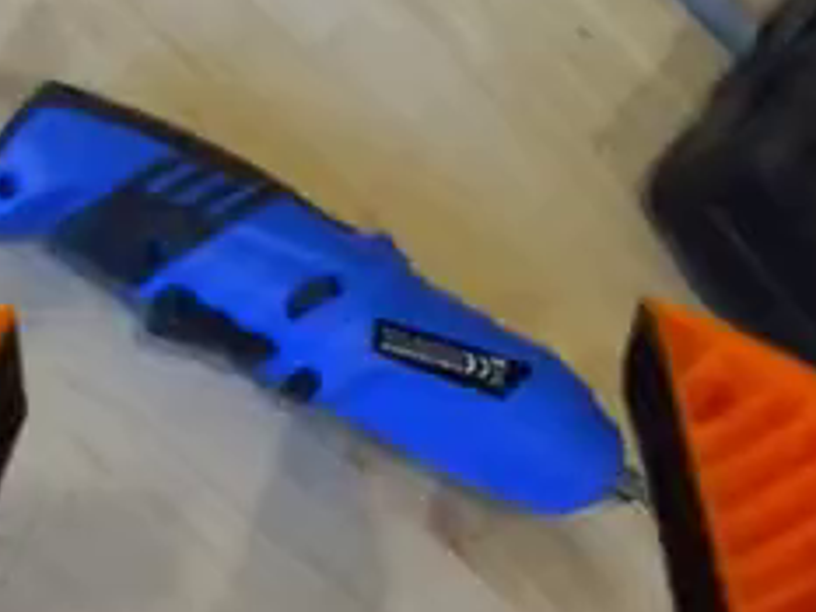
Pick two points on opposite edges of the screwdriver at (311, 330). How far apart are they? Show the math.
True span ≈ 4.9 cm
Edges: (276, 394), (366, 231)
Span in the image = √((366 - 276)² + (394 - 231)²) = 186 px
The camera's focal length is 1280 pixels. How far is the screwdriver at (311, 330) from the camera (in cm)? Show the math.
Depth = focal length · true span / span in the image = 1280 · 4.9 / 186 = 33.7 cm
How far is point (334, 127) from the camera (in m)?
0.394
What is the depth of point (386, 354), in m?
0.335
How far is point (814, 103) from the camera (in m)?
0.408
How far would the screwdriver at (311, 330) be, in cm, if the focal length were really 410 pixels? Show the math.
Depth = focal length · true span / span in the image = 410 · 4.9 / 186 = 10.8 cm
